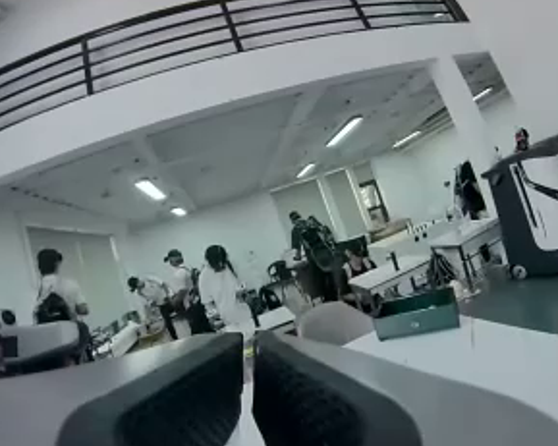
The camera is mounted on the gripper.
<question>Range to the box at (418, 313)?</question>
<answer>30.9 inches</answer>
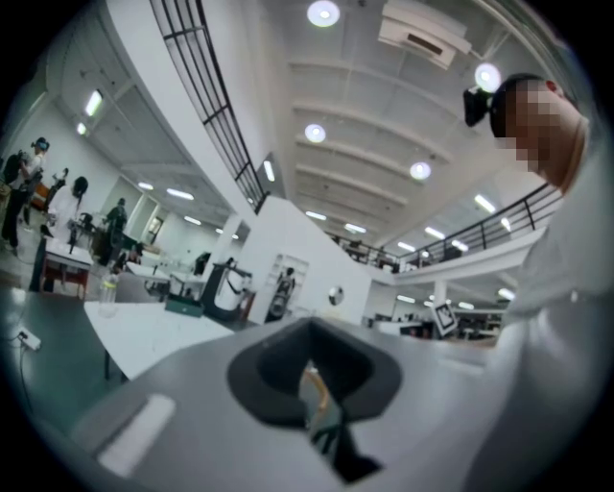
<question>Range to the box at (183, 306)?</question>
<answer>26.8 inches</answer>
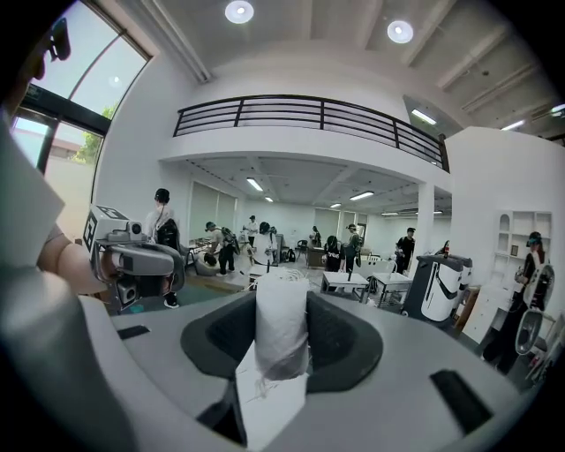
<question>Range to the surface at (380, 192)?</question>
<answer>138.3 inches</answer>
